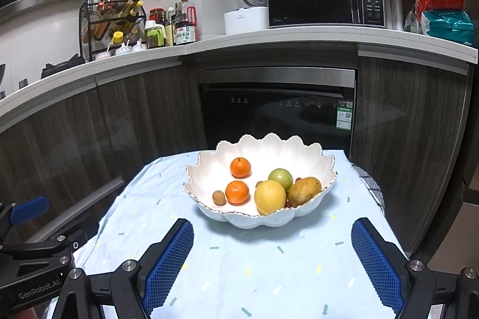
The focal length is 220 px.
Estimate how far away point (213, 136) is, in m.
0.879
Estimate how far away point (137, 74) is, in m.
0.589
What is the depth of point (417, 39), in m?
0.367
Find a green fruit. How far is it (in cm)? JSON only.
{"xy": [279, 175], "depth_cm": 40.3}
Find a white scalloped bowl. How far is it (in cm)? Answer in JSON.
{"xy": [269, 153], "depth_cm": 51.9}
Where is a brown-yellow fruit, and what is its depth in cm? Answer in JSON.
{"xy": [303, 190], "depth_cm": 35.8}
